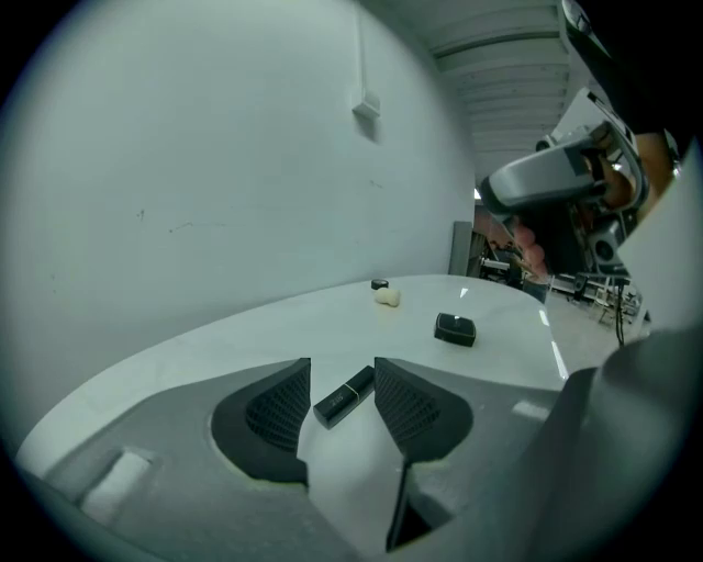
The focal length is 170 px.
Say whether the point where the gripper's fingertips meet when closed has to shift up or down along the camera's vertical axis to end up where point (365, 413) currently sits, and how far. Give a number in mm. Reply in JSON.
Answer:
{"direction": "down", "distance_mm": 71}

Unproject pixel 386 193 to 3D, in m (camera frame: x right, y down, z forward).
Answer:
(0.130, -0.300, 0.538)

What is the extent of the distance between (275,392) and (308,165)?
42.8 centimetres

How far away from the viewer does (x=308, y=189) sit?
0.36 meters

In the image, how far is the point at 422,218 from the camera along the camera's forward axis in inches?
29.49

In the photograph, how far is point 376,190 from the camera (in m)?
0.50

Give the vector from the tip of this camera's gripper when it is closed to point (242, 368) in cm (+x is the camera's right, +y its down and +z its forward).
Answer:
(-13.9, 5.7, 6.0)

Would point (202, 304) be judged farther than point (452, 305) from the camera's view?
No

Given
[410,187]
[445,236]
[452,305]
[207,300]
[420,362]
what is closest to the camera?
[420,362]

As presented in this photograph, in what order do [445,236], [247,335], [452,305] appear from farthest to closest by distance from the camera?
1. [445,236]
2. [452,305]
3. [247,335]

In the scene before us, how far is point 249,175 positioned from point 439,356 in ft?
1.49

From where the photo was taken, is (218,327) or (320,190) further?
(320,190)

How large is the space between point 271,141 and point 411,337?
46.8cm

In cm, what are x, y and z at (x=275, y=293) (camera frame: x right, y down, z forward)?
(-16.7, 3.3, 35.7)

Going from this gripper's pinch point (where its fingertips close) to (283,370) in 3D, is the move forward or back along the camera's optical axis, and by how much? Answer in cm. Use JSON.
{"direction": "back", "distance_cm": 3.0}

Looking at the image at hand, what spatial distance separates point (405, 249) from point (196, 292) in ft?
2.34

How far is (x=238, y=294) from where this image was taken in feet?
1.00

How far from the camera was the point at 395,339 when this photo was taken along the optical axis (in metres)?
0.24

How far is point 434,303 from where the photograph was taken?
0.37 metres

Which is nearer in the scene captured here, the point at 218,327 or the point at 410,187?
the point at 218,327

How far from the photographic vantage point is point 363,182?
1.510 ft

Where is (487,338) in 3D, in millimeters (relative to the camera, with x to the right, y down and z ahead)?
(235, 102, 226)

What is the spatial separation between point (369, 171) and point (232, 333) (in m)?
0.55

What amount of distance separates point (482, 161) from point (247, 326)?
4414 millimetres

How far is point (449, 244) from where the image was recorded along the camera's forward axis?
1123 millimetres

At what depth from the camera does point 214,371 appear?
0.15m

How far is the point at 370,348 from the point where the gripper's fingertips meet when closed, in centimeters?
12.4
